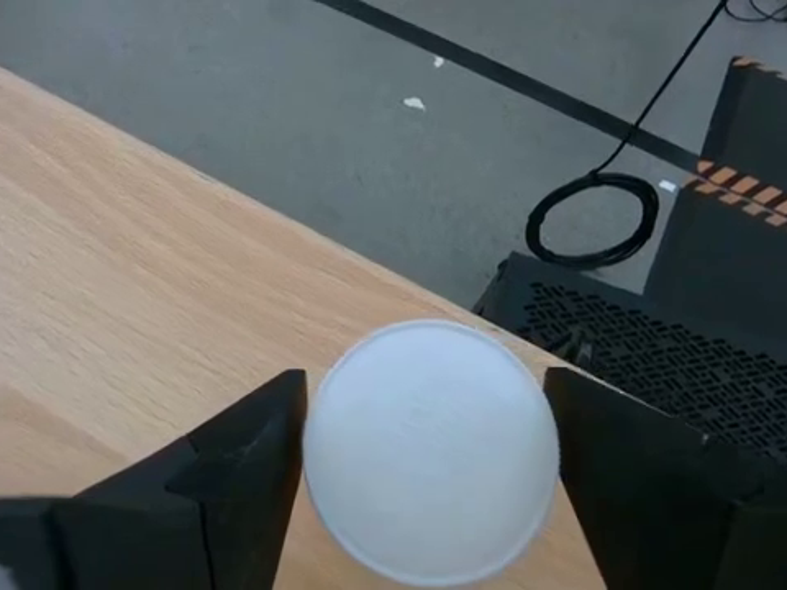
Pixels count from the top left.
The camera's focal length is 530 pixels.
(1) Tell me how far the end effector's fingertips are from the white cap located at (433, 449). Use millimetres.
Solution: 23 millimetres in a straight line.
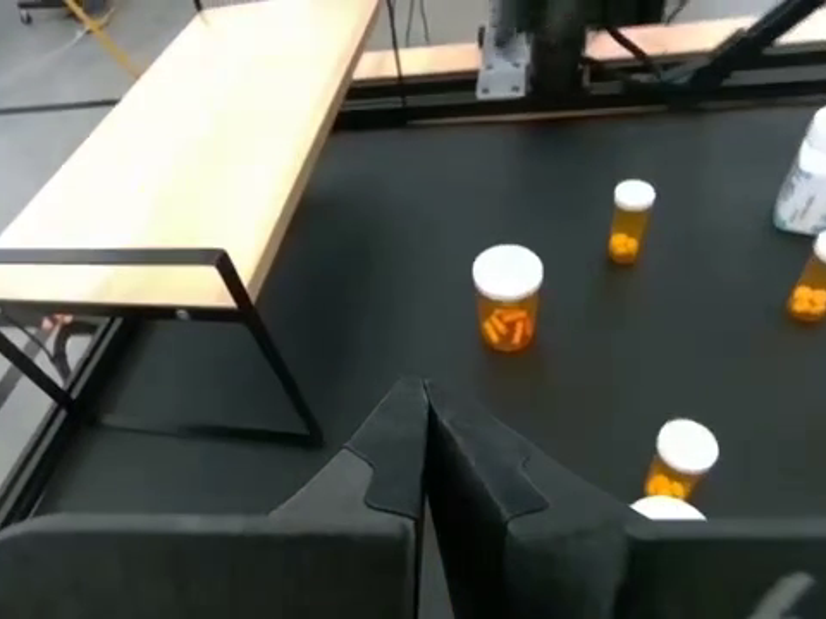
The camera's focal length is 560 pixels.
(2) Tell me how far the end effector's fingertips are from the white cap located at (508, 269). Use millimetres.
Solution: 279 millimetres in a straight line.
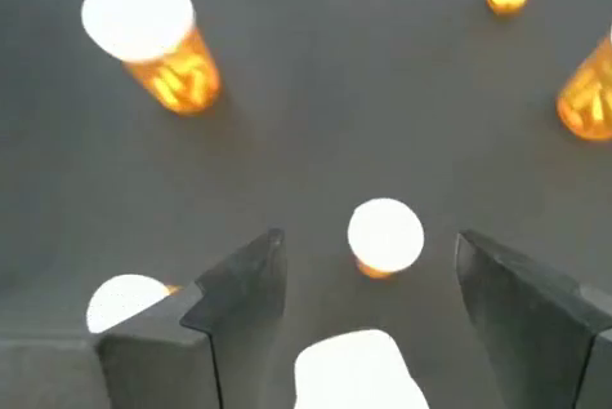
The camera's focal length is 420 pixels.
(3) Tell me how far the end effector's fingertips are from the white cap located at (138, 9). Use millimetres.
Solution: 158 millimetres in a straight line.
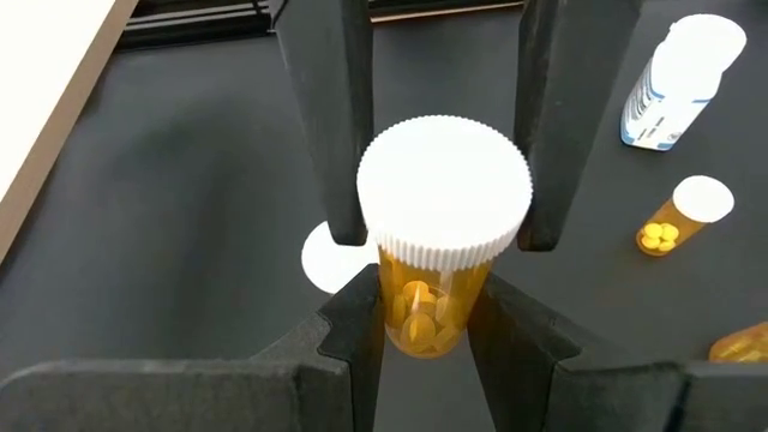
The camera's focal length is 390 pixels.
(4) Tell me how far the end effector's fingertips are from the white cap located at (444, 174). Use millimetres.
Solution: 56 millimetres in a straight line.
